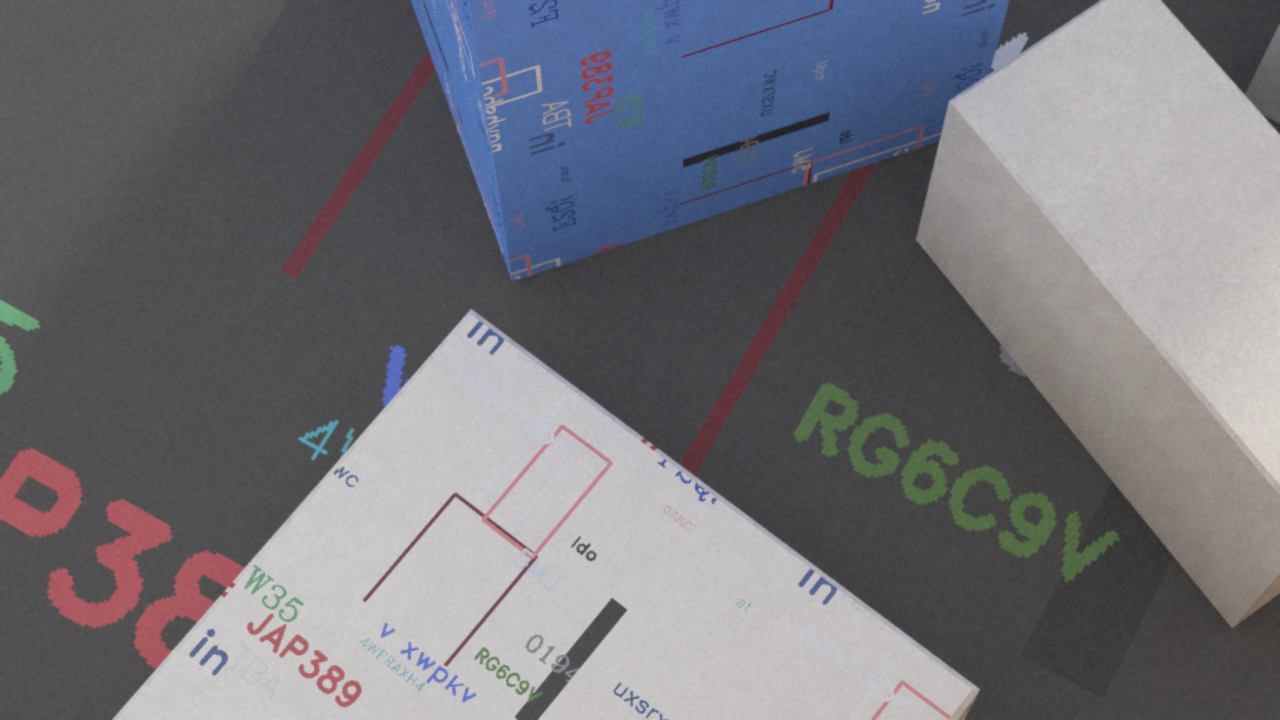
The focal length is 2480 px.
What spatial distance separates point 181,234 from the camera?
36.4 centimetres

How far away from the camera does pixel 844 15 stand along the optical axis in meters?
0.32

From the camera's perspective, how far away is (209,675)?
0.31m

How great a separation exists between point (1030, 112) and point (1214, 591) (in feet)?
0.24

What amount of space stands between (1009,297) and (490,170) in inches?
2.90

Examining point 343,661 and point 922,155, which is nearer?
point 343,661

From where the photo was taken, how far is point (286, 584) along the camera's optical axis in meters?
0.32

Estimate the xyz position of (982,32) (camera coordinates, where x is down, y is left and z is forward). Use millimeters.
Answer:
(-45, -47, 337)

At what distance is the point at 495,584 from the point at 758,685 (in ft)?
0.12

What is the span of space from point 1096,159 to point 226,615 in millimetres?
125

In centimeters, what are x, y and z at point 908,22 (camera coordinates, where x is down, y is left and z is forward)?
(-4.4, -3.5, 32.7)

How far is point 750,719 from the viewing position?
0.31m

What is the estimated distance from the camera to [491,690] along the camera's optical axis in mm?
313

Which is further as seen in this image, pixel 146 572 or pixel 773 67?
pixel 146 572

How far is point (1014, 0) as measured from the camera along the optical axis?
37.7 cm

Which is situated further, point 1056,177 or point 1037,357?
point 1037,357

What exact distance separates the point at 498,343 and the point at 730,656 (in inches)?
2.06

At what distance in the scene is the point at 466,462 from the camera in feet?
1.06

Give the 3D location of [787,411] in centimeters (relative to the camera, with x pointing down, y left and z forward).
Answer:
(0.7, -2.1, 35.4)

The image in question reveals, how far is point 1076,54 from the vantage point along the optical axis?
0.32 m
